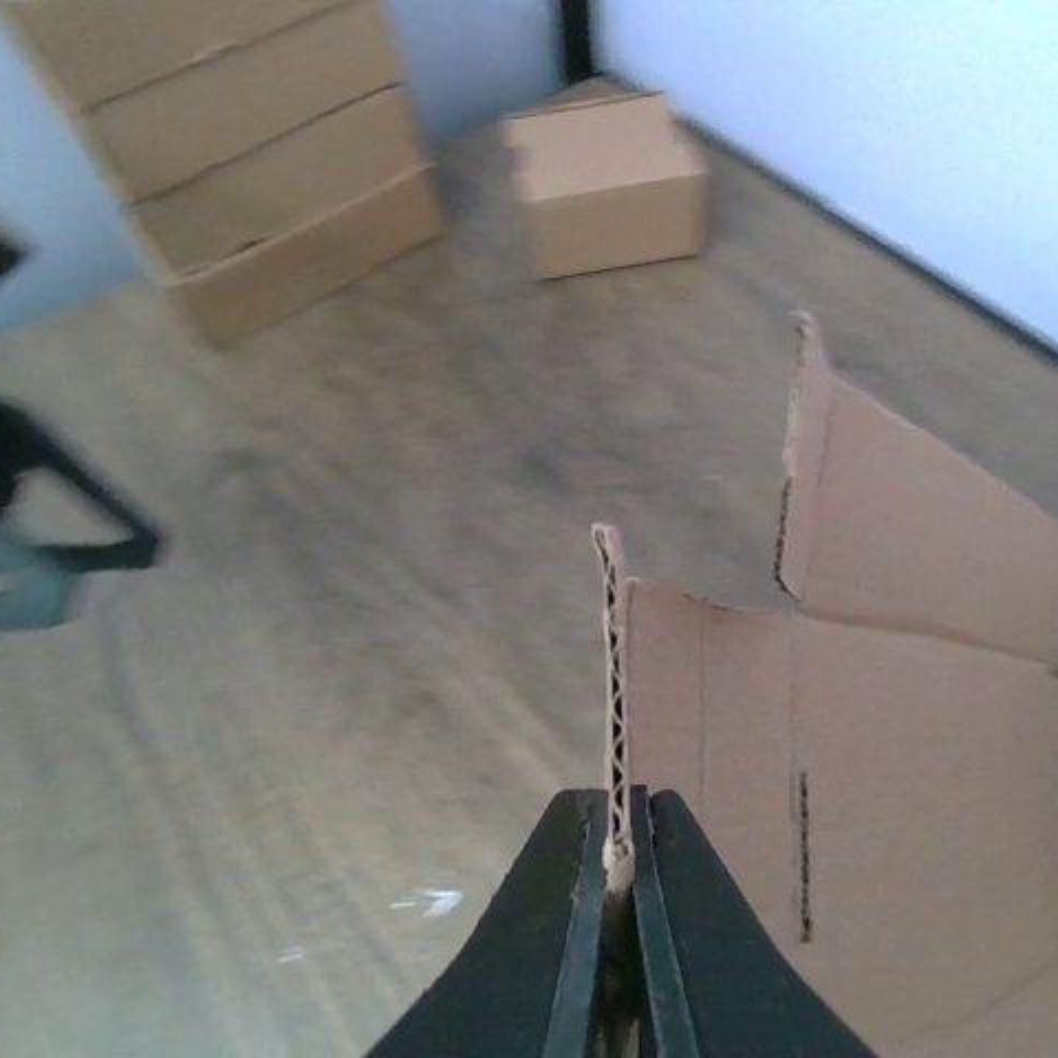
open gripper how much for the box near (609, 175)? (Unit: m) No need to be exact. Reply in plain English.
Maybe 0.12 metres.

